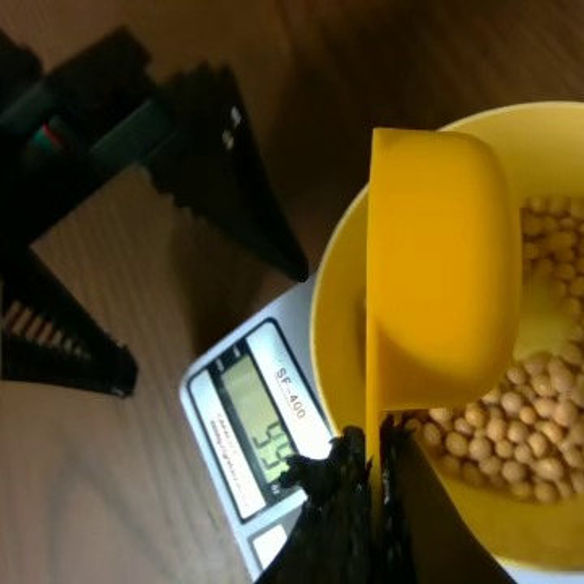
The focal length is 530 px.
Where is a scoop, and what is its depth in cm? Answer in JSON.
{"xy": [445, 240], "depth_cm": 9.3}
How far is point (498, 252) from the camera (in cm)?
9.4
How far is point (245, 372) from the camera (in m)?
0.224
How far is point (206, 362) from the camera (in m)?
0.234
